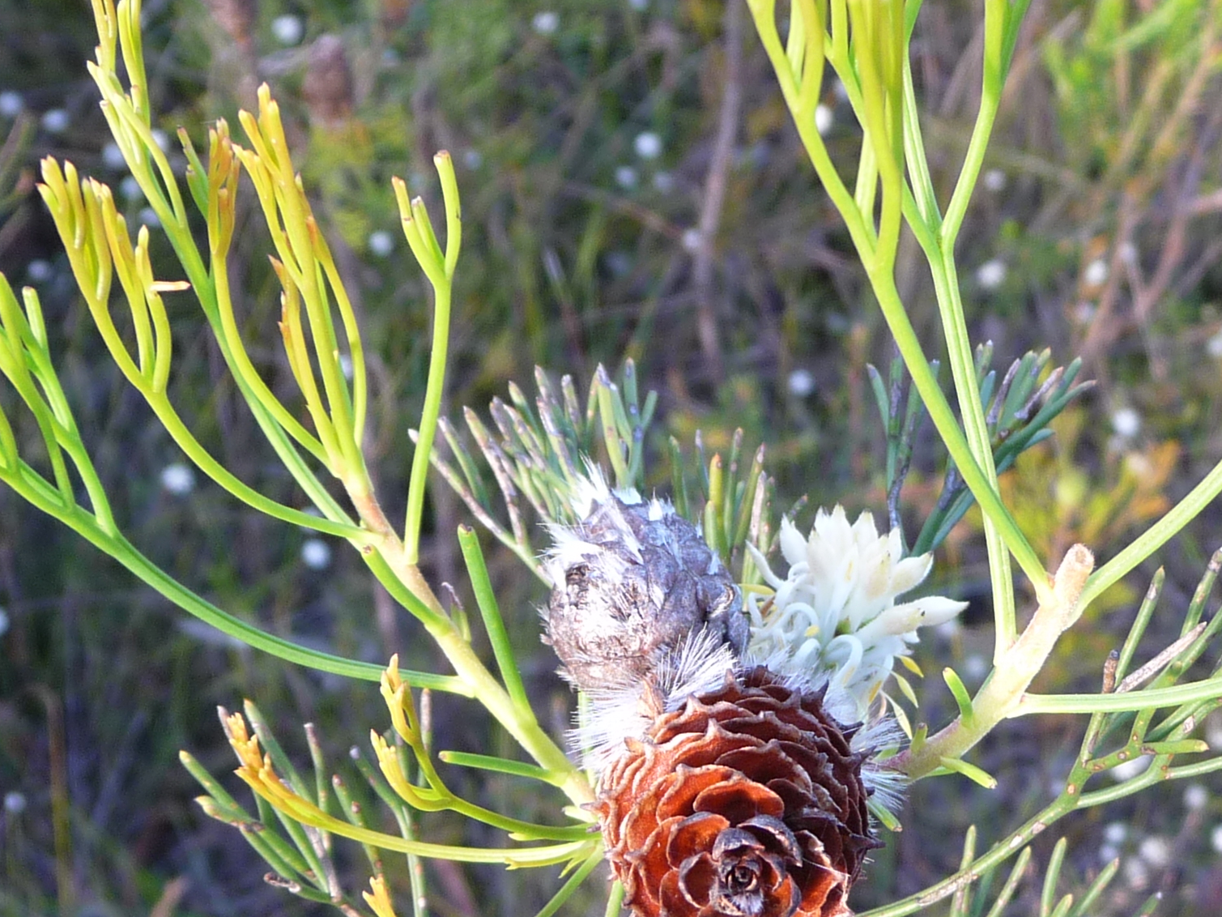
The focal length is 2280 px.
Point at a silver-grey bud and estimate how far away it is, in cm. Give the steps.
Position in the image: (633, 593)
Endpoints: (549, 587), (742, 599)
Span in the image = √((742 − 549)² + (599 − 587)²) = 193 px
Physical span ≈ 1.6 cm
Depth = focal length × physical span ÷ span in the image = 2280 × 1.6 ÷ 193 = 18.9 cm
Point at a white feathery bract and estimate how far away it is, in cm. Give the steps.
Position in the image: (843, 607)
Endpoints: (815, 677), (876, 520)
Span in the image = √((876 − 815)² + (677 − 520)²) = 168 px
Physical span ≈ 1.4 cm
Depth = focal length × physical span ÷ span in the image = 2280 × 1.4 ÷ 168 = 19.0 cm
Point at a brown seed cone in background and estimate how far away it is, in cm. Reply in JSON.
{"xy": [739, 823], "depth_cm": 17.6}
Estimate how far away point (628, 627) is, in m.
0.187
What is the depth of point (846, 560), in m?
0.193
